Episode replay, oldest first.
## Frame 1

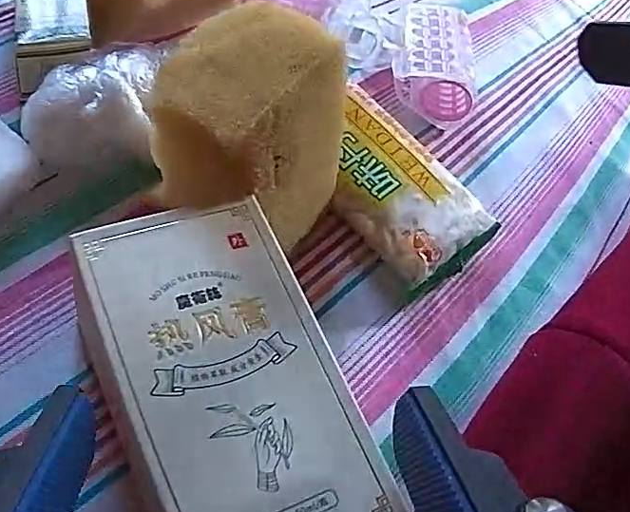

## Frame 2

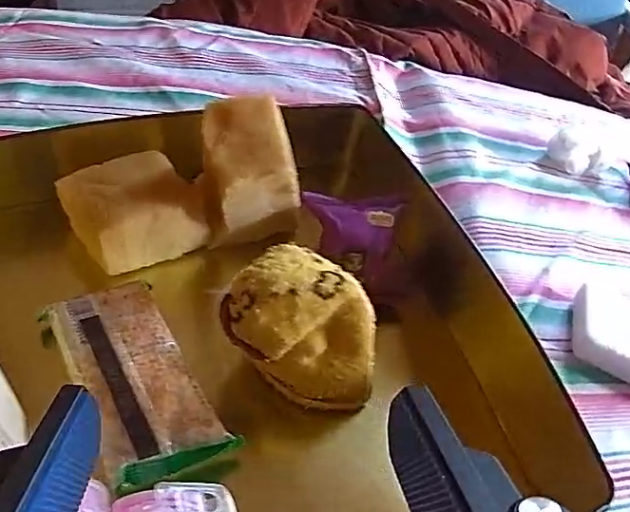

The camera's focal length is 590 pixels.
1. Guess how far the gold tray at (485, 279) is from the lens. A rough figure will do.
approx. 28 centimetres
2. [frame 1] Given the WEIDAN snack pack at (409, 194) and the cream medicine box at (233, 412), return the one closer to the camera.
the cream medicine box
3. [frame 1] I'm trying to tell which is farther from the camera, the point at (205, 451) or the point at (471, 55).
the point at (471, 55)
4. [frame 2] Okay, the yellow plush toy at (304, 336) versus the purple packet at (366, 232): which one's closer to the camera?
the yellow plush toy
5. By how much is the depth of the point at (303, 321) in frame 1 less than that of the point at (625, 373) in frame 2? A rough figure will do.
16 centimetres
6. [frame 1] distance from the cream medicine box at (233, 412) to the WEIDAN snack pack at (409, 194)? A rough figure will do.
approx. 12 centimetres
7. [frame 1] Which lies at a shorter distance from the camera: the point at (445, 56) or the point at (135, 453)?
the point at (135, 453)
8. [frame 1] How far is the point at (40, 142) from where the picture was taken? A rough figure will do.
approx. 18 centimetres
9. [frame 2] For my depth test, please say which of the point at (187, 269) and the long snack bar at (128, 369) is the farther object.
the point at (187, 269)
